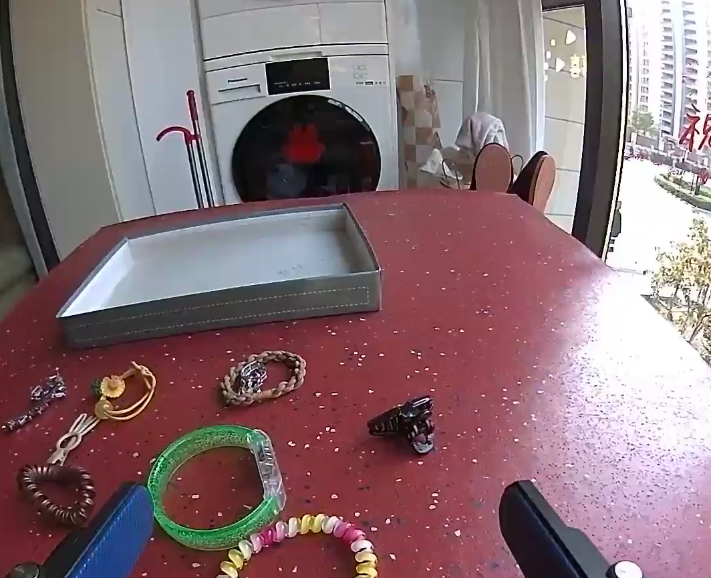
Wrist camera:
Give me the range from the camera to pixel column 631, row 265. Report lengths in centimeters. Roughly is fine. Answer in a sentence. The range from the camera to pixel column 631, row 265 is 182 centimeters.
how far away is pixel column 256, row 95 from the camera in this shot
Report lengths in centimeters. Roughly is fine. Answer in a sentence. The camera is separated from pixel column 256, row 95 by 122 centimeters.
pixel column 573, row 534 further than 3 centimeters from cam Yes.
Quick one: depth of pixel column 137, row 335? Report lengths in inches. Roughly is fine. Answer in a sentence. Seen from the camera, pixel column 137, row 335 lies at a depth of 12 inches.
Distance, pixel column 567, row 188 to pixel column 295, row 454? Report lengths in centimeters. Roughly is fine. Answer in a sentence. Taking depth into account, pixel column 567, row 188 and pixel column 295, row 454 are 159 centimeters apart.
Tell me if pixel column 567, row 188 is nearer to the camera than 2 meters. Yes.
